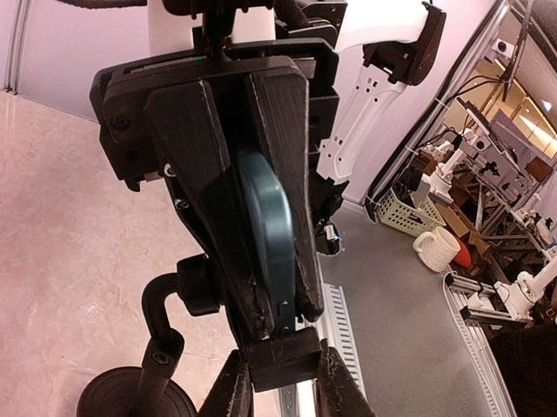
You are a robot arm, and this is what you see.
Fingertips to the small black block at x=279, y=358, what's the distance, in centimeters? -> 1.1 centimeters
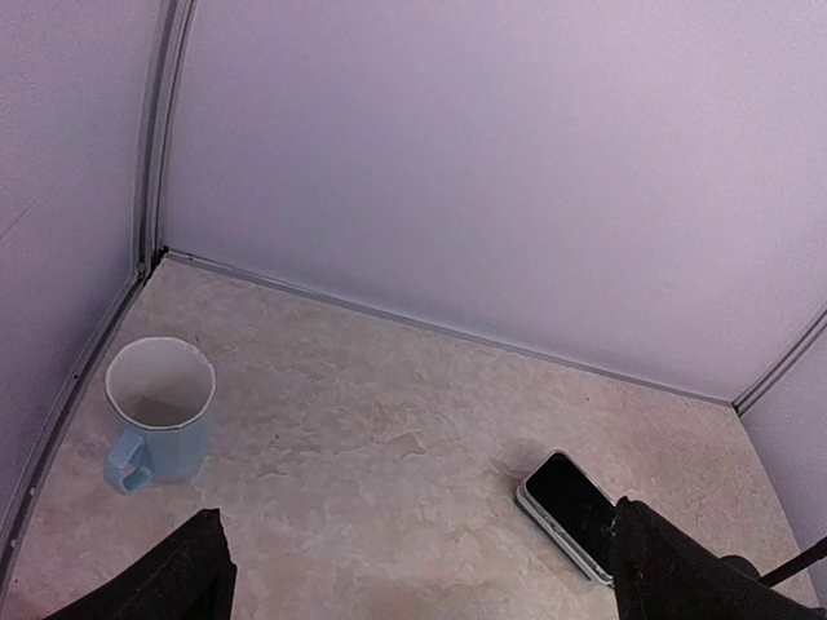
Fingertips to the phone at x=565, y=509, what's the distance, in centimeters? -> 39.6 centimeters
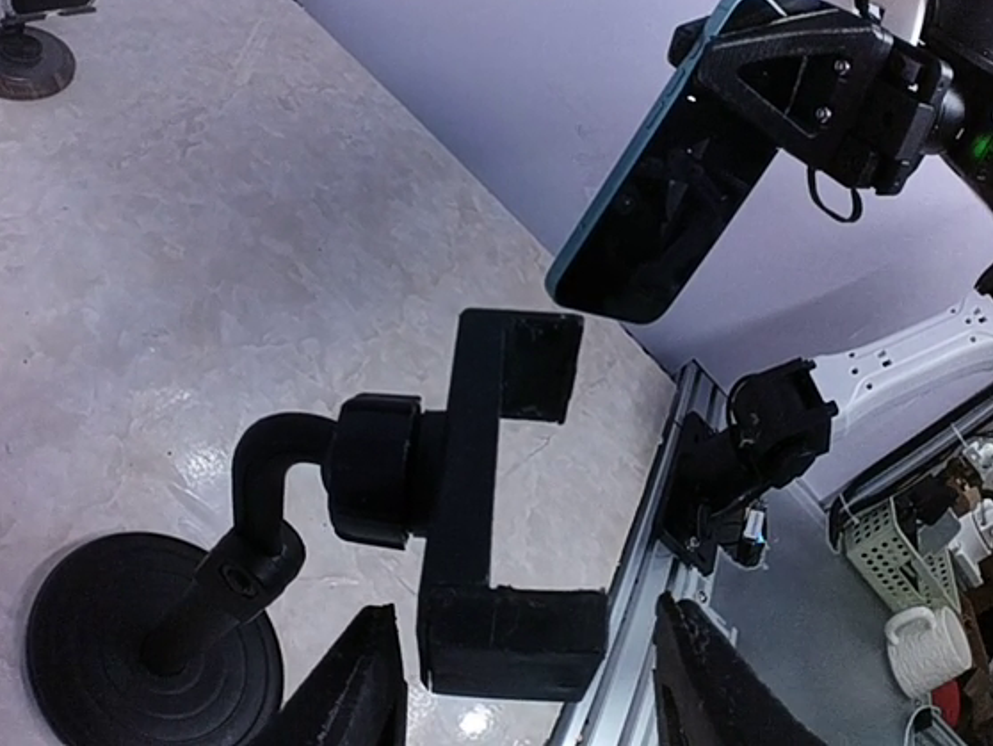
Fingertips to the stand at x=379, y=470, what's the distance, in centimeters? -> 3.6 centimeters
